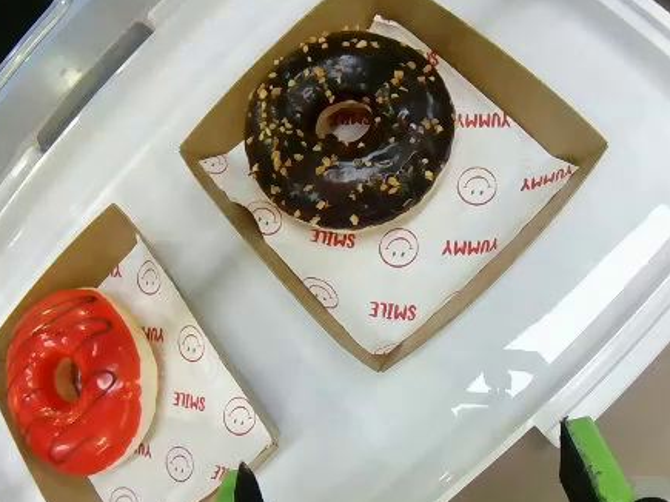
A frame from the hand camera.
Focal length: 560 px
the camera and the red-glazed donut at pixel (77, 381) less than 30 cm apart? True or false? True
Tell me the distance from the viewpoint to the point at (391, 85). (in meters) The camera is 0.226 m from the point at (391, 85).
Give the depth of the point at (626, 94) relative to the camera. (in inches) 9.0 in.
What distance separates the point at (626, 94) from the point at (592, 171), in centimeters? Just about 4.3 cm.
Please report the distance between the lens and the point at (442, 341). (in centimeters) Maybe 23.5 cm.
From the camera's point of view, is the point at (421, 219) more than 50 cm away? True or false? False
